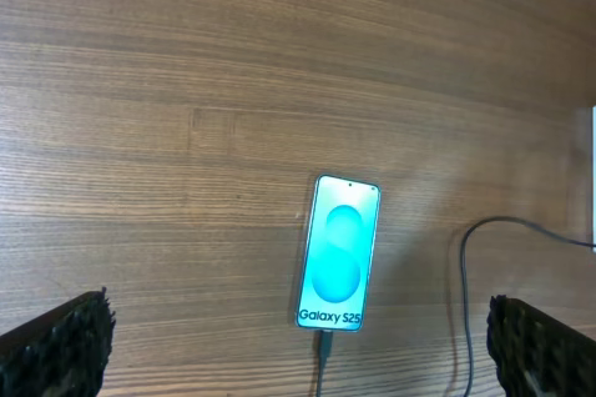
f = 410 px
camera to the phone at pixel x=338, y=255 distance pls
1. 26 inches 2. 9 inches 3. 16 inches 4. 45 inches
3
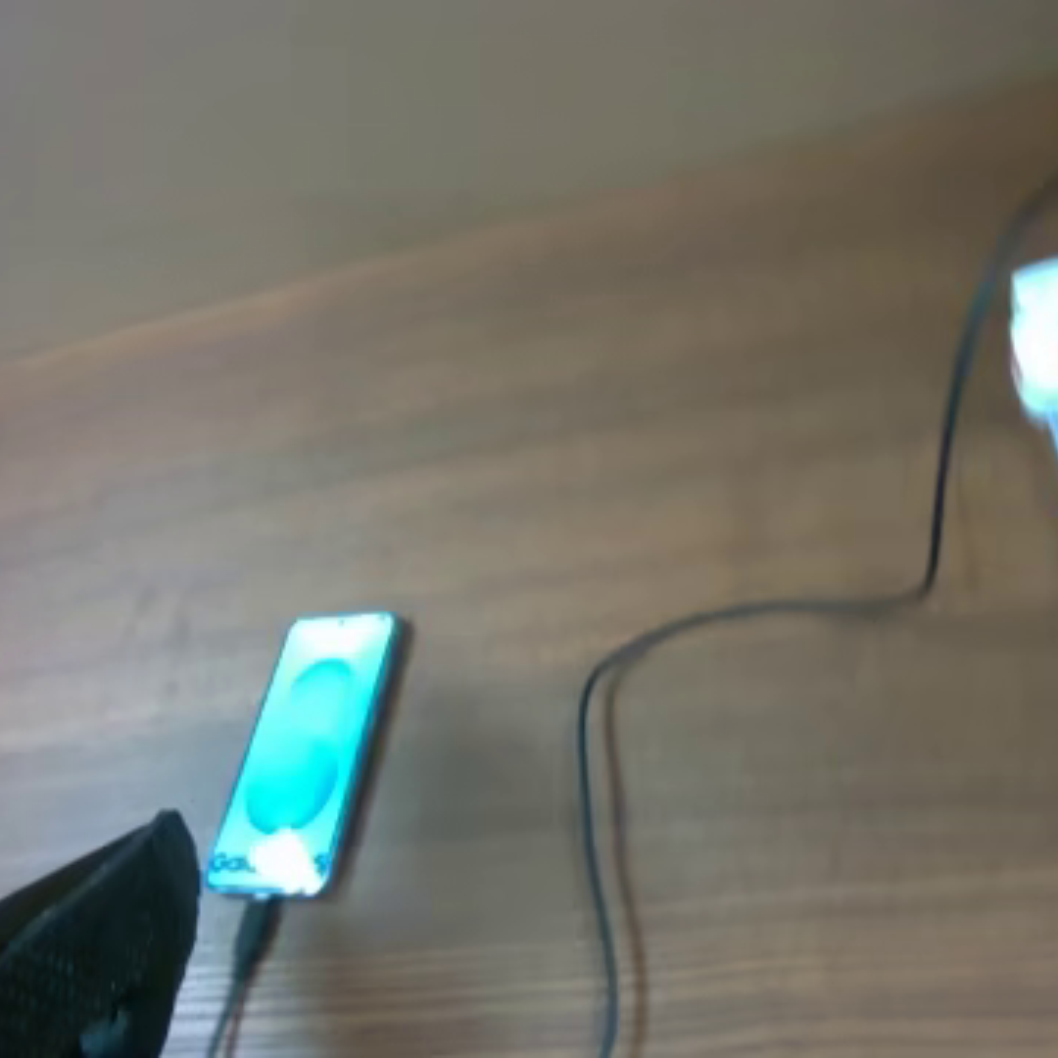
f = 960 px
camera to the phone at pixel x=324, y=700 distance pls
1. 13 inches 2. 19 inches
2
